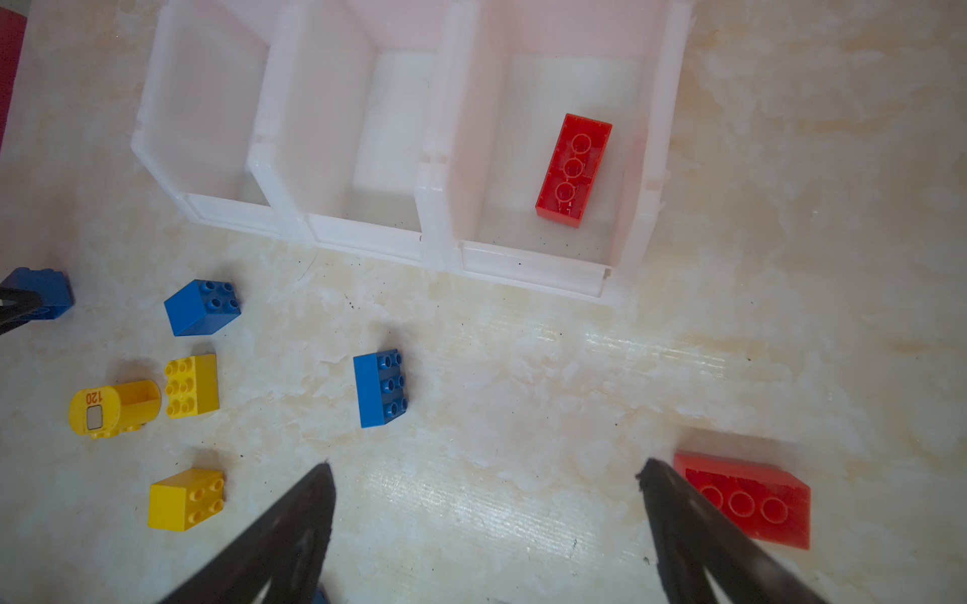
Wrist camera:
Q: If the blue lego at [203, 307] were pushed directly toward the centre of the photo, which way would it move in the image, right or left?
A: Right.
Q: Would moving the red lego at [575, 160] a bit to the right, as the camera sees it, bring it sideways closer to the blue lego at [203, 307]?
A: No.
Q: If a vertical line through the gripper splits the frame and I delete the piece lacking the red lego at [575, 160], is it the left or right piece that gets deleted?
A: Left.
